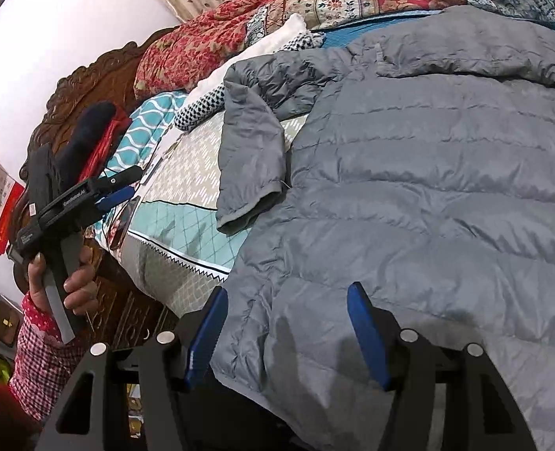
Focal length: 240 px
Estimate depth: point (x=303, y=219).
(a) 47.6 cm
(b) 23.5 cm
b
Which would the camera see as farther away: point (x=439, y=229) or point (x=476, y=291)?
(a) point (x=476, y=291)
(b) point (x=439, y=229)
b
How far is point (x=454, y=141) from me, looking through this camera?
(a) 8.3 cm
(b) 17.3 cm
b
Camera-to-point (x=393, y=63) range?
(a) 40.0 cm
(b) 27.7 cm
b
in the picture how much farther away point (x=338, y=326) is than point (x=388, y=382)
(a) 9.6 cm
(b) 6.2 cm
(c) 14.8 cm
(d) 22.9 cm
a
